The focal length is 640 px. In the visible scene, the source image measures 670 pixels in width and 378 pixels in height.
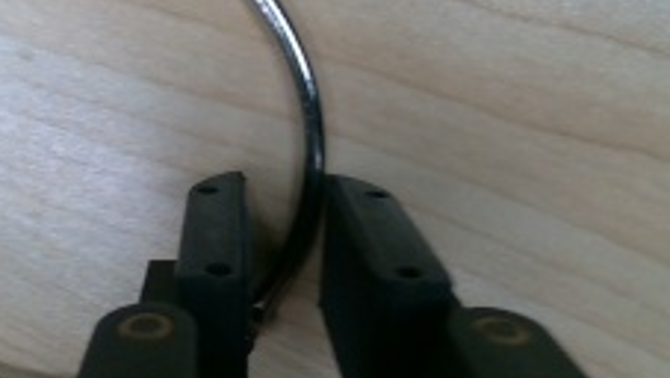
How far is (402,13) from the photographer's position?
3.98 inches

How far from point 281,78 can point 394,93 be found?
0.018 meters

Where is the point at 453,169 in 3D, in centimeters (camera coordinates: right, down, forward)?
(1.9, -0.3, 10.9)

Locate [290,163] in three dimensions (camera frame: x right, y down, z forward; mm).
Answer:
(-8, -4, 106)

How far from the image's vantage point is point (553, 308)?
11.8cm

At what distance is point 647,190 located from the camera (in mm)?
114

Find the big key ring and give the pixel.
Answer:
(51,131)

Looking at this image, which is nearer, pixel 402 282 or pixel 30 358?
pixel 402 282

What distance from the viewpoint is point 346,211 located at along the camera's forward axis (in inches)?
3.30

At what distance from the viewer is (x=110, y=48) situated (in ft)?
0.318

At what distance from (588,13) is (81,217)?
8.6cm

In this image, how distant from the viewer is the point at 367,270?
0.074 metres

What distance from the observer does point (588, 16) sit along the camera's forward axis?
0.343 feet

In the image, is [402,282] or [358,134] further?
[358,134]

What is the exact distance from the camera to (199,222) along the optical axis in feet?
0.260

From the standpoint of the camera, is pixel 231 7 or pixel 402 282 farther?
pixel 231 7

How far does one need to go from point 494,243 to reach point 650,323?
0.032 metres
